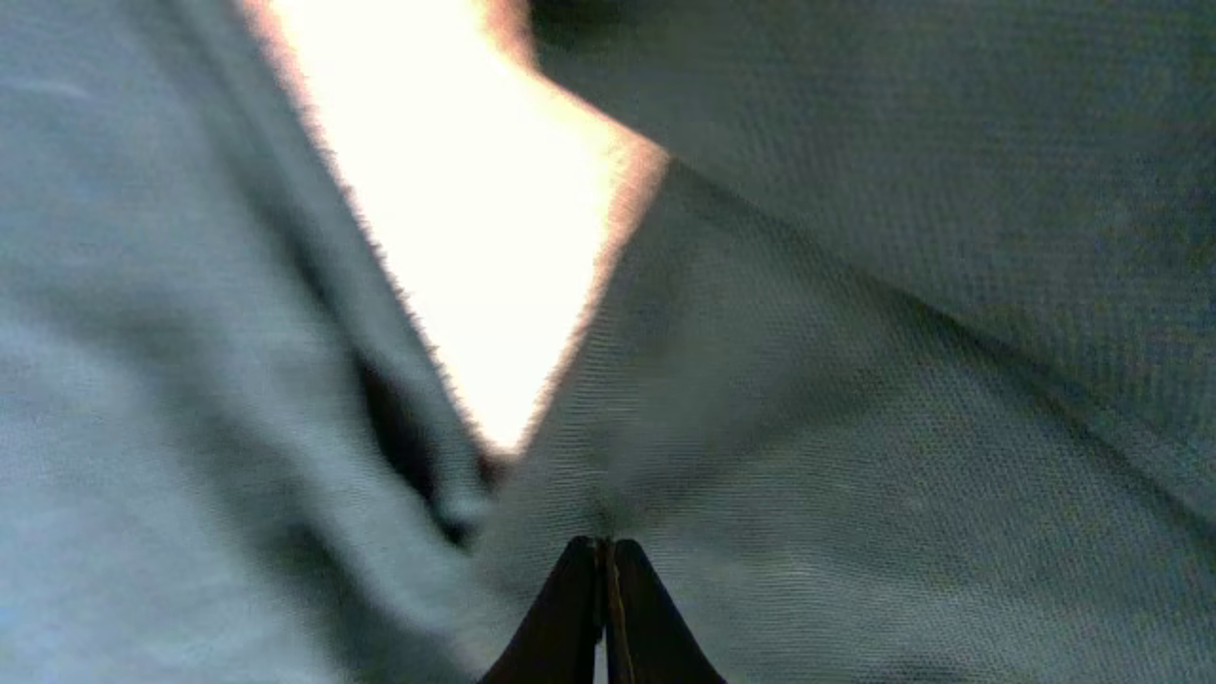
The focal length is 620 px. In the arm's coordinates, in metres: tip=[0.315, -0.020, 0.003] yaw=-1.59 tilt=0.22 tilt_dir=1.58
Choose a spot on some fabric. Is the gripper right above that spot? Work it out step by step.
Fabric: at (880, 417)
Spot straight below the gripper: (618, 508)
Offset right in the image: about 0.039 m
Offset up in the image: about 0.024 m
Image right, in the arm's axes = (cos(yaw), sin(yaw)) = (cos(-1.59), sin(-1.59)) = (-0.019, -1.000)
Image up, in the arm's axes = (-sin(yaw), cos(yaw)) = (1.000, -0.019)
Move = offset right * image right + offset up * image up = 0.039 * (-0.019, -1.000) + 0.024 * (1.000, -0.019) = (0.023, -0.039) m
New position = tip + move = (0.315, -0.020) + (0.023, -0.039) = (0.338, -0.059) m
Distance to move = sqrt(0.023^2 + (-0.039)^2) = 0.045 m
Lined up (within 0.02 m)? 0.045 >= 0.02, so no
